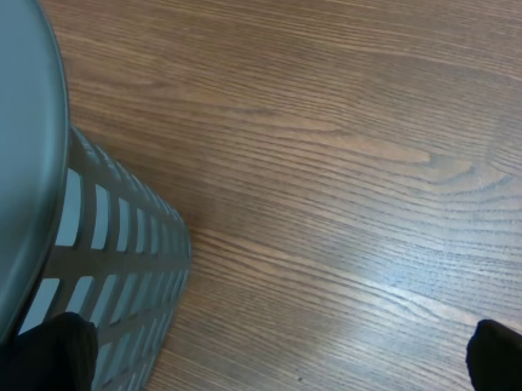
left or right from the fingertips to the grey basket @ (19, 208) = left
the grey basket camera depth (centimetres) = 7.9
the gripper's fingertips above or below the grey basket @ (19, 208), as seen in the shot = below
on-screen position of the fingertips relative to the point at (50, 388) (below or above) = above
